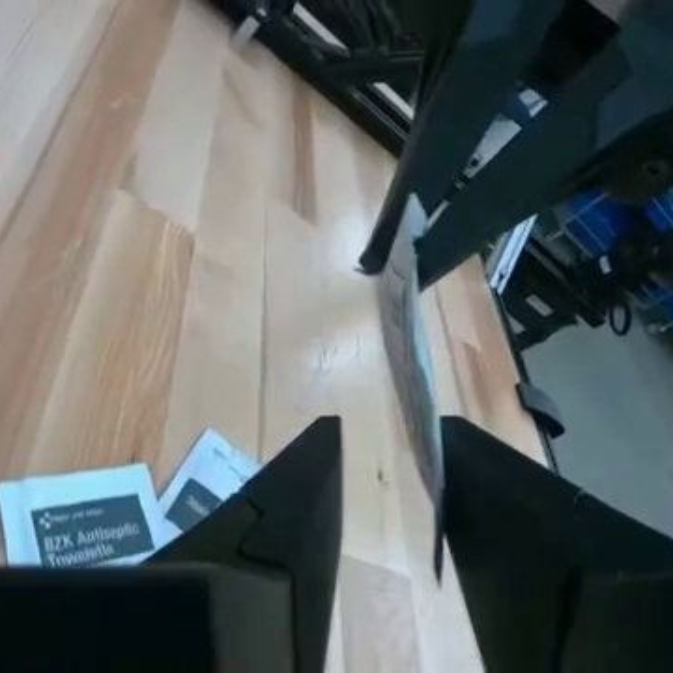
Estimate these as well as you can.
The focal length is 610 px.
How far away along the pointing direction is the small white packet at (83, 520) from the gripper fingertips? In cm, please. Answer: 6.1 cm
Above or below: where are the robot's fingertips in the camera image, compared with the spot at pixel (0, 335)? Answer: below
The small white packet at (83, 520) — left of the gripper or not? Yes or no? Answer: yes
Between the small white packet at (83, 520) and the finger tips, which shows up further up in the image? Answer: the finger tips
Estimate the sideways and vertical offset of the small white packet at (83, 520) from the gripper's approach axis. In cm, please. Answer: 9.0 cm to the left and 6.1 cm down
